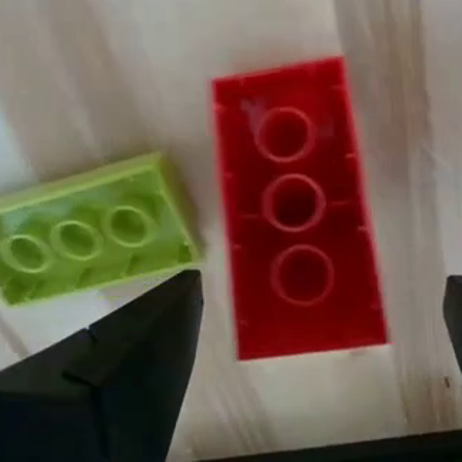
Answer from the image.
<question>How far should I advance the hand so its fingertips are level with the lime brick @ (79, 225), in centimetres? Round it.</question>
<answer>Around 3 cm to go.</answer>
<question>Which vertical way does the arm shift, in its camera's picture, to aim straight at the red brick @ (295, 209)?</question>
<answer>Direction: up.</answer>
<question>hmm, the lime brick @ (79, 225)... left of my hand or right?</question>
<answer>For the lime brick @ (79, 225), it's left.</answer>
